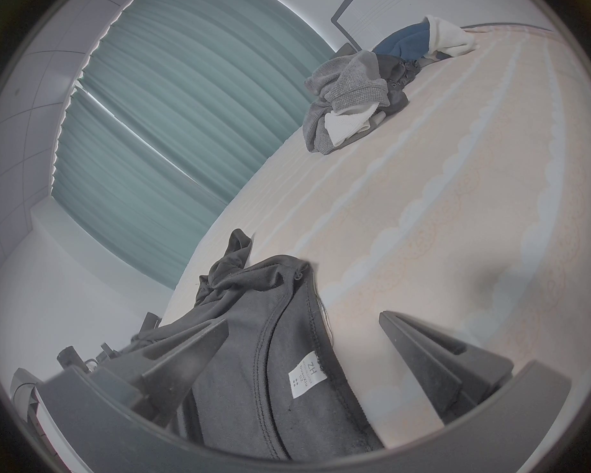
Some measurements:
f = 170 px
- Please report the distance between the lens and point (378, 201).
(A) 17.5 cm
(B) 12.4 cm
- B
- Please report the distance between the lens and point (337, 341).
(A) 8.5 cm
(B) 4.8 cm
(C) 1.5 cm
(D) 2.7 cm
- A
- Please report the distance between the lens and point (355, 279).
(A) 10.2 cm
(B) 2.5 cm
(C) 5.1 cm
- A
- Please report the distance between the lens and point (193, 189).
(A) 15.5 cm
(B) 138.7 cm
(C) 66.7 cm
(D) 32.1 cm
- B
- Please report the distance between the lens and point (385, 252).
(A) 14.3 cm
(B) 9.6 cm
- B
- Please report the distance between the lens and point (164, 188).
(A) 79.4 cm
(B) 218.2 cm
(C) 131.7 cm
(D) 361.7 cm
- C
- For this image, is point (343, 266) less than 7 cm away from the camera?
(A) Yes
(B) No
- B
